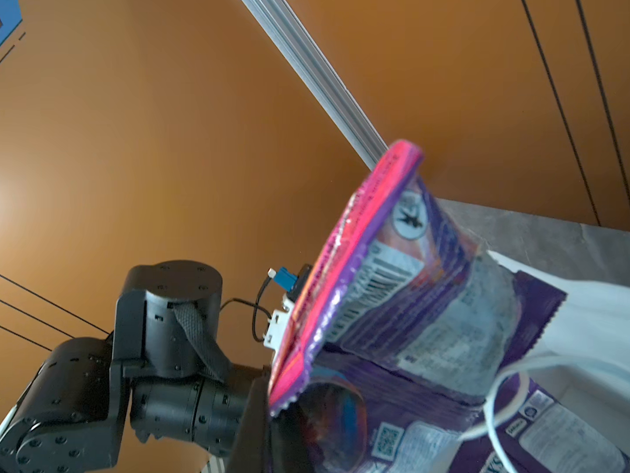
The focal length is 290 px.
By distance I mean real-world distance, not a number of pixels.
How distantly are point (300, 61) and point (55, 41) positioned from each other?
0.408 meters

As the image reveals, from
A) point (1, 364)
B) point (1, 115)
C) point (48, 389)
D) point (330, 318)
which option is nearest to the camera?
point (330, 318)

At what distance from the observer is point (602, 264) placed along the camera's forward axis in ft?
1.558

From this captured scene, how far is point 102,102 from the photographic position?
430 millimetres

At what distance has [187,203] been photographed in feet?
1.748

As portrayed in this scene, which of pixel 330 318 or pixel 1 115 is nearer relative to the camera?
pixel 330 318

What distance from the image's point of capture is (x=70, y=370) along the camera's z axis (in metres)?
0.188

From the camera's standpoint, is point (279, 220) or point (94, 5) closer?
point (94, 5)

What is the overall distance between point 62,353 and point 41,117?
0.396 meters

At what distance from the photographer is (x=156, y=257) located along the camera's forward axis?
52.5cm

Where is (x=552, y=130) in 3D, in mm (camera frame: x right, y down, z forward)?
(293, -126, 420)

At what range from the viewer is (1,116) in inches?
14.42

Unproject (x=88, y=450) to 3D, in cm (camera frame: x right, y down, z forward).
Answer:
(-14.5, 12.8, 17.2)

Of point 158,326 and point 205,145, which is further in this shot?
point 205,145

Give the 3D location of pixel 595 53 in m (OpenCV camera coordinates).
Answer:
(0.265, -0.164, 0.324)

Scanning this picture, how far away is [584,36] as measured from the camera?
1.040 ft

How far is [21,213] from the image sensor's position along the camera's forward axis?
1.328ft

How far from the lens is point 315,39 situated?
0.541 metres

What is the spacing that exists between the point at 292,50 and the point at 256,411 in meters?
0.605

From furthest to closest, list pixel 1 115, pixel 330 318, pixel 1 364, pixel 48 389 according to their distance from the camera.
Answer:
1. pixel 1 364
2. pixel 1 115
3. pixel 48 389
4. pixel 330 318

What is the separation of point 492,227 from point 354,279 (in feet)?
2.001

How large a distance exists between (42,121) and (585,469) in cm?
74.6

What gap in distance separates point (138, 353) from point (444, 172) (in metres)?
0.614
